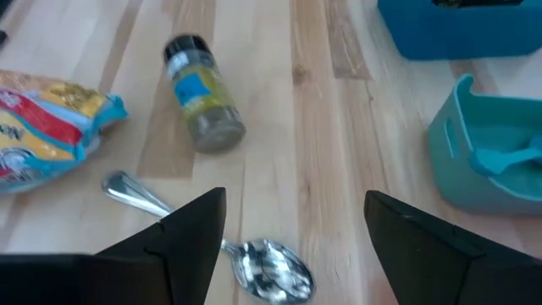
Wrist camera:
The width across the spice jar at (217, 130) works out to 1.5 inches.
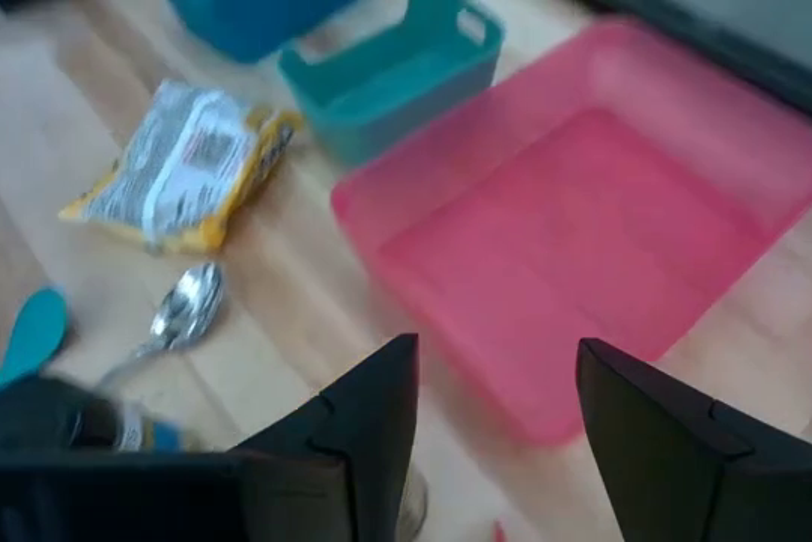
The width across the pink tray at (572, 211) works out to 10.0 inches.
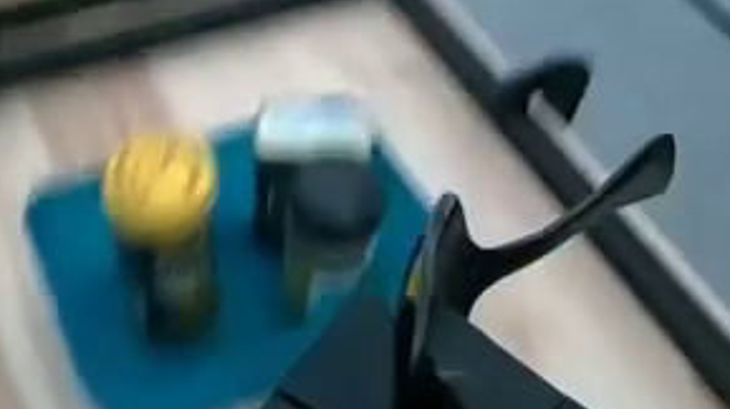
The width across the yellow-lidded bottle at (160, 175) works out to 1.6 inches.
